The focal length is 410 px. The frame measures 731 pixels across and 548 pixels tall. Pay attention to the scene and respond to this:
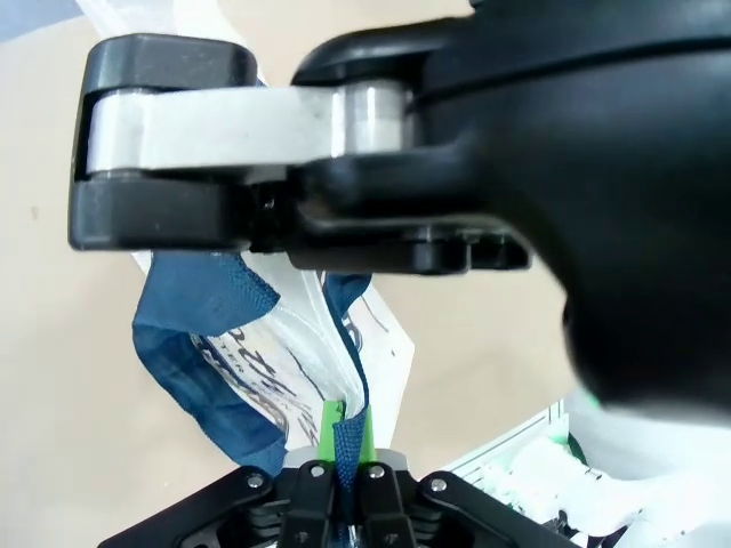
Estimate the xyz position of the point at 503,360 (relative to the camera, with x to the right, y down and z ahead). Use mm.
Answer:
(195, 103, 524)

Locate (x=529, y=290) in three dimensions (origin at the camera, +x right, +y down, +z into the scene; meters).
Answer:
(0.234, 0.010, 0.530)

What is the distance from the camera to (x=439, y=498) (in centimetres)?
9.6

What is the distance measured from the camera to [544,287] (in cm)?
54.4

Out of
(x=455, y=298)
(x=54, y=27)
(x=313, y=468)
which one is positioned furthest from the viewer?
(x=455, y=298)

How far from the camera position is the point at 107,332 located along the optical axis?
0.328 meters

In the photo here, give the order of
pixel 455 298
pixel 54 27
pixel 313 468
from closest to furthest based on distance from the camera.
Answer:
pixel 313 468, pixel 54 27, pixel 455 298

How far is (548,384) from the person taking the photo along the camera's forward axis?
576mm

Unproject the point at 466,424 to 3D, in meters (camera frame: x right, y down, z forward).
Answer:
(0.144, 0.185, 0.510)

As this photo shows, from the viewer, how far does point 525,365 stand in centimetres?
54.7

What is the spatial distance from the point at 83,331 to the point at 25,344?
64 millimetres

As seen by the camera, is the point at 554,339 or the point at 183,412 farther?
the point at 554,339

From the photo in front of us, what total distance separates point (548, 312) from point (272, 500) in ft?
1.801

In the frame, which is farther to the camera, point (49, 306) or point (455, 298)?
point (455, 298)

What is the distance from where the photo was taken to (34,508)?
0.293m

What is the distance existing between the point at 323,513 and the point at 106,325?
12.80 inches

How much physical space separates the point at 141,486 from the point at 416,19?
0.598 meters

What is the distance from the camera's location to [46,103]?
0.905 feet

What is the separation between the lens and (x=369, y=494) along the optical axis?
97mm

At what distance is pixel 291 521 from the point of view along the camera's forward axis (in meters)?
0.083

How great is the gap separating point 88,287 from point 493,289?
0.451 m

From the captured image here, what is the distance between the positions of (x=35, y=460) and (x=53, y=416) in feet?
0.197

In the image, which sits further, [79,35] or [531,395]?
[531,395]
